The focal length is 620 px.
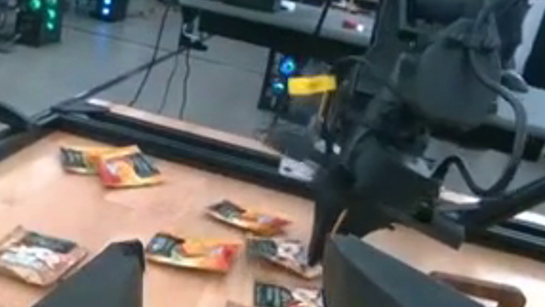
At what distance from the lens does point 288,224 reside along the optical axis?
25.20 inches

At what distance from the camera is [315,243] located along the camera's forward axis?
555 millimetres

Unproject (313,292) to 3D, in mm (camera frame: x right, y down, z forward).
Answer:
(31, 112, 511)

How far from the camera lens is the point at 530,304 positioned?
61.4cm

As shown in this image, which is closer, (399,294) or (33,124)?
(399,294)

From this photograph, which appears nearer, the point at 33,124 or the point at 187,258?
the point at 187,258

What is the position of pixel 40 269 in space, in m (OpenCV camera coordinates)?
(-0.171, 0.086, 0.435)

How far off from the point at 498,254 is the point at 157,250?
0.392 metres

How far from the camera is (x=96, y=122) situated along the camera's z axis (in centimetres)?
75.3

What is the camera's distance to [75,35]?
540.2 cm

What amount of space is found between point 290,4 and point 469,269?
0.921 meters

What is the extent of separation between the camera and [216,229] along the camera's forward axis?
0.589 metres

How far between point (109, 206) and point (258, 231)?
145 mm

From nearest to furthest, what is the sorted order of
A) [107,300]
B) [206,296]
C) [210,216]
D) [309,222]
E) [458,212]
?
[107,300], [206,296], [210,216], [309,222], [458,212]

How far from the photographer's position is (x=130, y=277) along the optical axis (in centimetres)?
8.6

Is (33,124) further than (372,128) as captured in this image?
Yes

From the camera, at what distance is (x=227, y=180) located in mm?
724

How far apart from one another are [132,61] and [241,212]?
4503 millimetres

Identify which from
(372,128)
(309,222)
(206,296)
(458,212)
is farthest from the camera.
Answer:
(458,212)

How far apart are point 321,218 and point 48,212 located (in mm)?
241

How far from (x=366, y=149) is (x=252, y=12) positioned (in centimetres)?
78.8

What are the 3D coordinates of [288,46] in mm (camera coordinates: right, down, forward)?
(27, -209, 1231)

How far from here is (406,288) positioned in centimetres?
8.5
